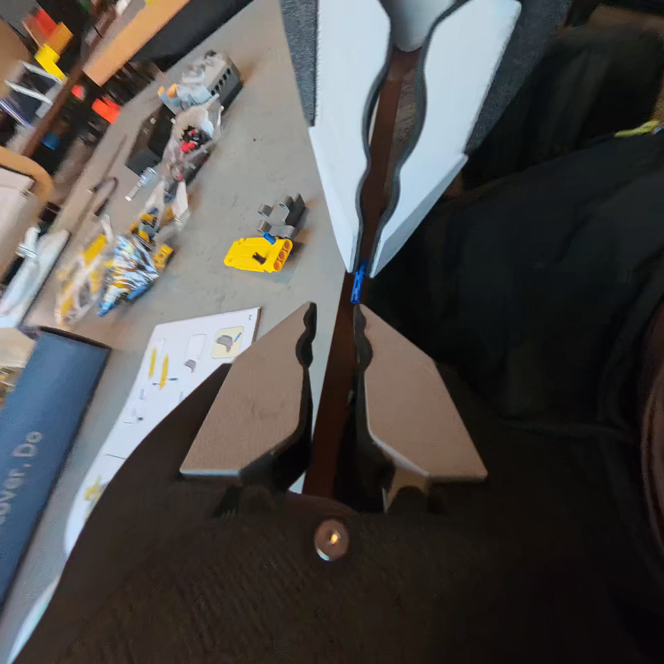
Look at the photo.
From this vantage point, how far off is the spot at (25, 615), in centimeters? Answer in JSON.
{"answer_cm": 21.1}
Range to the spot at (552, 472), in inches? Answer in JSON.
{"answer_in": 7.0}
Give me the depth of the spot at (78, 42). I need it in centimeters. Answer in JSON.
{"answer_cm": 160.3}
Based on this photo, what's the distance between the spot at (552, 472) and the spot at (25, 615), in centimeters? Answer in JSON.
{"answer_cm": 37.3}
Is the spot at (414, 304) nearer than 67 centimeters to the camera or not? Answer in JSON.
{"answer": true}
